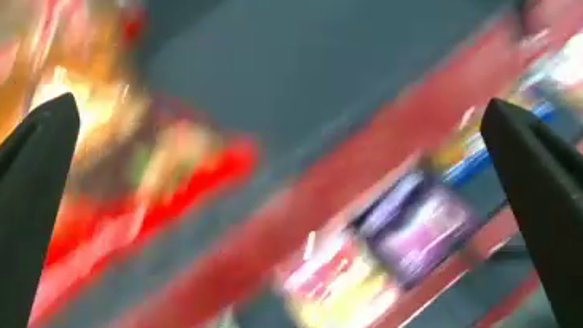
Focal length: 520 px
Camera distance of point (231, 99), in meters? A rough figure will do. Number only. 0.31
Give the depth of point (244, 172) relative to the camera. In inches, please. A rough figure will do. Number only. 11
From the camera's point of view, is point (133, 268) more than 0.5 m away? Nope
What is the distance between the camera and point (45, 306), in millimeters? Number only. 262
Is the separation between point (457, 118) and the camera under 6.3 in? Nope
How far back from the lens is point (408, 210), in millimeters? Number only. 669
